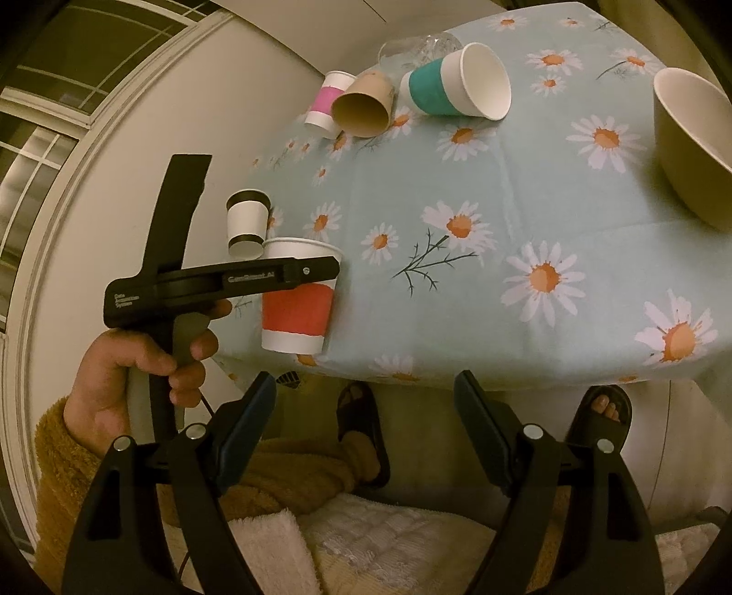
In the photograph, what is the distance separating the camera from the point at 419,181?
0.768 feet

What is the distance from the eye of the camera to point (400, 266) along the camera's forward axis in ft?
0.73

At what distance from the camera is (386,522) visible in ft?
1.19

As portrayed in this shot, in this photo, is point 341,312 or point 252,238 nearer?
point 341,312

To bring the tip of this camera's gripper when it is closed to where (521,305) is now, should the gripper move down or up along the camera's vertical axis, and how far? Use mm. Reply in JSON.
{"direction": "up", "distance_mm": 36}

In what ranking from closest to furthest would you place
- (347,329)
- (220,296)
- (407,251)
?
1. (220,296)
2. (407,251)
3. (347,329)

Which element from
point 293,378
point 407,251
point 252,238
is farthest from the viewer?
point 293,378

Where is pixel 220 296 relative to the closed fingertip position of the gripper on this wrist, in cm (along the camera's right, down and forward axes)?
(-8.0, -4.1, 1.3)

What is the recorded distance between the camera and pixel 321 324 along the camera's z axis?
0.23 meters

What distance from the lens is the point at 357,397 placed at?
69.3 cm

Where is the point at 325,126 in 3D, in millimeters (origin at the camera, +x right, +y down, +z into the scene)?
(-50, -241, 322)

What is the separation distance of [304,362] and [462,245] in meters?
0.19

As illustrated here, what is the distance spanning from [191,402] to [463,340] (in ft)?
0.63

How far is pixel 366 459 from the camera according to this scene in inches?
23.24

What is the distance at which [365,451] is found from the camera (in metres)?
0.60

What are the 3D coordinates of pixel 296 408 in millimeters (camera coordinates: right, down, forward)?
(-214, 332, 843)

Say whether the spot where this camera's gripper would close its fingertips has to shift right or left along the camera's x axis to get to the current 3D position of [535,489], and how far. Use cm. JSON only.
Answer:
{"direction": "right", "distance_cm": 4.2}

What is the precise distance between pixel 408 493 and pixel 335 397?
0.33 meters

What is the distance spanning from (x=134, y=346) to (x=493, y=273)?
22.6 centimetres

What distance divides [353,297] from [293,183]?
0.847ft

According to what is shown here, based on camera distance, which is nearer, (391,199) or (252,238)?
(391,199)

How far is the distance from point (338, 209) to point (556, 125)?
0.790ft

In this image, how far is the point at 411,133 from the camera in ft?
0.85

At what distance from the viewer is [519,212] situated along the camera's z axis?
165mm

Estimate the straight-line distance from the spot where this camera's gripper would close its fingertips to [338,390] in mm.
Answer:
661

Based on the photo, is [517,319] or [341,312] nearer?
[517,319]

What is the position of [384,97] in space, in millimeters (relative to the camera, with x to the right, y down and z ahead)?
(24, -234, 253)
